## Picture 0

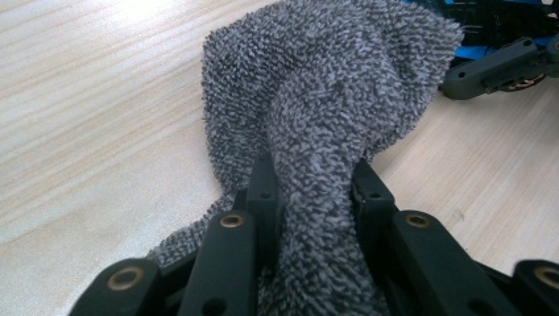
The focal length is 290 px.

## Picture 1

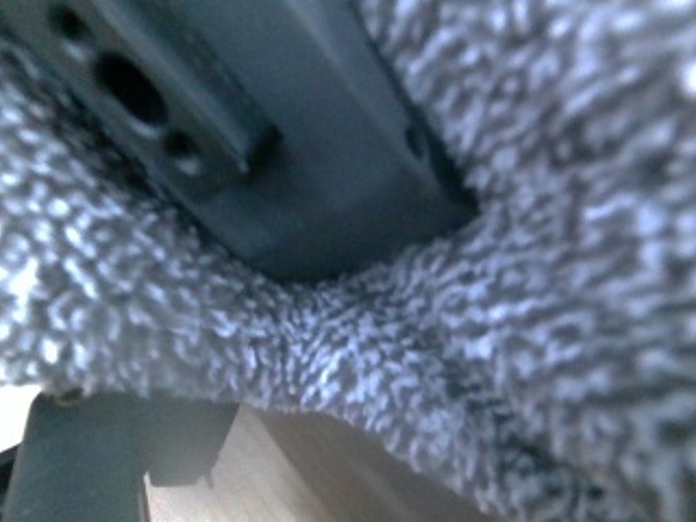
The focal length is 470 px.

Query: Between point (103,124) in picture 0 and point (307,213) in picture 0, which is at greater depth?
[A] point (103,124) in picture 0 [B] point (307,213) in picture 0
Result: A
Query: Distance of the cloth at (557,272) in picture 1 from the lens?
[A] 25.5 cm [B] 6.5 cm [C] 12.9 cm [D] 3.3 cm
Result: D
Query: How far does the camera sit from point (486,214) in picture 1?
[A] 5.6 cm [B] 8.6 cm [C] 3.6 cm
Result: C
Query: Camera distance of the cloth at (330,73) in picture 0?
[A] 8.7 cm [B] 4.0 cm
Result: A
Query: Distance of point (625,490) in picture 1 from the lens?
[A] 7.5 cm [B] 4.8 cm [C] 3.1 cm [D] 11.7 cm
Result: C
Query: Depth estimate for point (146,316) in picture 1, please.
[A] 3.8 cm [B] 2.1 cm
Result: A
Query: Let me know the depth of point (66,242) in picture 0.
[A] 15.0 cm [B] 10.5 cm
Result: B
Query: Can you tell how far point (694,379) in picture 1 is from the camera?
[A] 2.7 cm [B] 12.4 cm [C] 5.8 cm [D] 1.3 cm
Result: A
